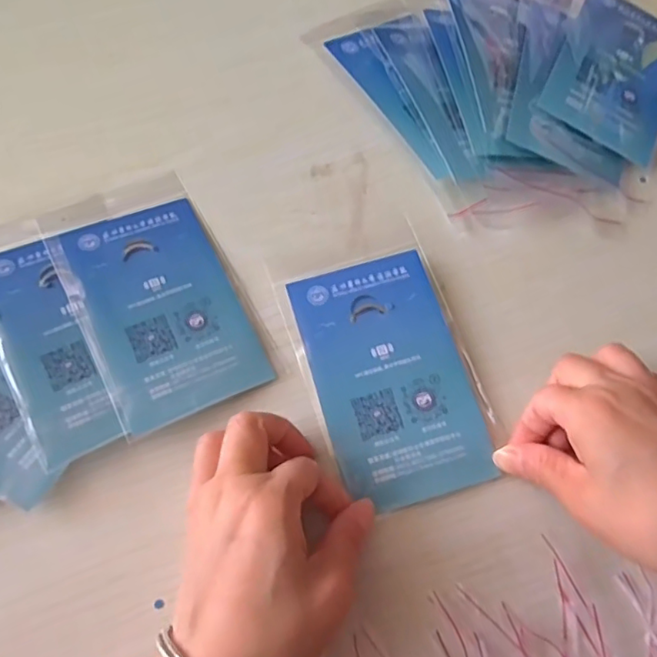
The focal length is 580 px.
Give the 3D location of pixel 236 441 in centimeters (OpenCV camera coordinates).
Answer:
(-4.3, 5.3, 26.9)

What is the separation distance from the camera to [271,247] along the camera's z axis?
35.2cm

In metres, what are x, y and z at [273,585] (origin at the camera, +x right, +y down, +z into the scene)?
(-0.021, 0.100, 0.225)

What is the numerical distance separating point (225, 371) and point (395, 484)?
109mm

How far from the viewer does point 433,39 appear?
1.288ft

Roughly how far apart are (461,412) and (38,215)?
28.1 cm

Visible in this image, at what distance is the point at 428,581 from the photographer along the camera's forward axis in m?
0.28

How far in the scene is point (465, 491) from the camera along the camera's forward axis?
0.30 meters

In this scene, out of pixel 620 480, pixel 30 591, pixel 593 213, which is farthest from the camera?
pixel 593 213

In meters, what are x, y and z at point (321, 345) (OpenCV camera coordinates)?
(-0.004, 0.009, 0.321)

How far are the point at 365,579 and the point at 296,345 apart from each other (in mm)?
125

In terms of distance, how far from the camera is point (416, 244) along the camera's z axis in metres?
0.34

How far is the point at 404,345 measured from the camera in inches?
12.57

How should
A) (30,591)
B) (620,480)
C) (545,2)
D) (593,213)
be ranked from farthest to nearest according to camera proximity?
(545,2)
(593,213)
(30,591)
(620,480)

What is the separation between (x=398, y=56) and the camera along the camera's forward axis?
383 millimetres

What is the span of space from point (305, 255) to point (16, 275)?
0.551 feet

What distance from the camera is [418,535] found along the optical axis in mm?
289

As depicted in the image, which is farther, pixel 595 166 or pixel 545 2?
pixel 545 2

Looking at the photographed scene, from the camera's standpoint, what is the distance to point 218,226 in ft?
1.18

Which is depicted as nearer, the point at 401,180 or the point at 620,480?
the point at 620,480

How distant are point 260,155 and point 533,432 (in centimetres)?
24.3

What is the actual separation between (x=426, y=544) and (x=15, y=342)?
0.24 meters

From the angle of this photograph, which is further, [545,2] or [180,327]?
[545,2]
